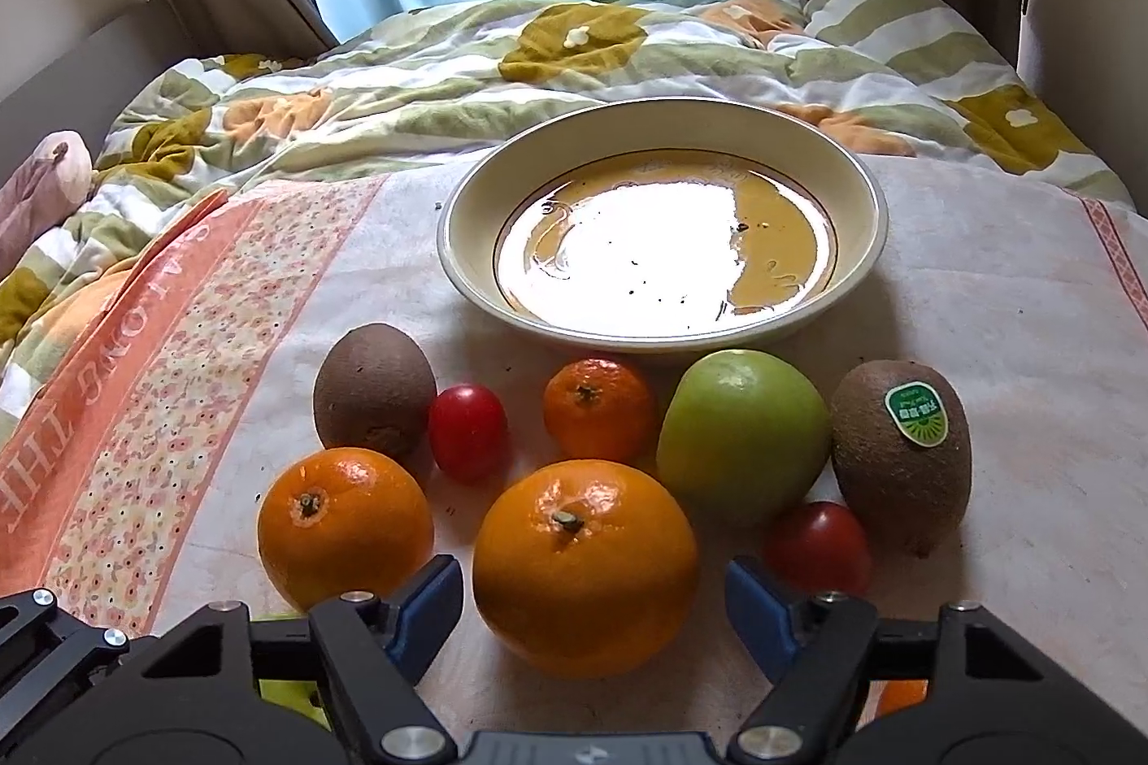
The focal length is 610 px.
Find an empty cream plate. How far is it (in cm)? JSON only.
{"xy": [663, 132], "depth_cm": 31.9}
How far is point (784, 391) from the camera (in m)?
0.17
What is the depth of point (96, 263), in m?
0.73
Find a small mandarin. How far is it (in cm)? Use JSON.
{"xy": [599, 410], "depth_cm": 19.4}
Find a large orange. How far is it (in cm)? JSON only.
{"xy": [585, 554], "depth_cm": 14.6}
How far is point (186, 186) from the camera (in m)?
0.87
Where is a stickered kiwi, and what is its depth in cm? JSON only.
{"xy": [902, 453], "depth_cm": 15.4}
